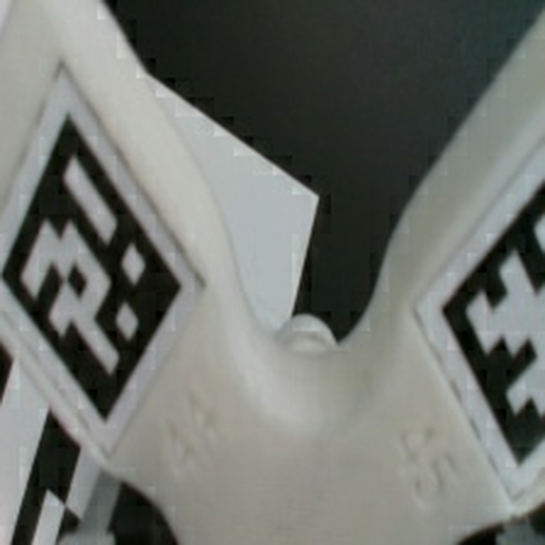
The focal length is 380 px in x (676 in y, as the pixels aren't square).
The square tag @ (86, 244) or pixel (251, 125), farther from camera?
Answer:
pixel (251, 125)
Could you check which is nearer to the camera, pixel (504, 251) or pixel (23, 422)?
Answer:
pixel (504, 251)
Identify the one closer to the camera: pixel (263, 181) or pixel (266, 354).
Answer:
pixel (266, 354)
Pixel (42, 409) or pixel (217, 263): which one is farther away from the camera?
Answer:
pixel (42, 409)
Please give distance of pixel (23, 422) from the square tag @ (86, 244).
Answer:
approx. 85 mm
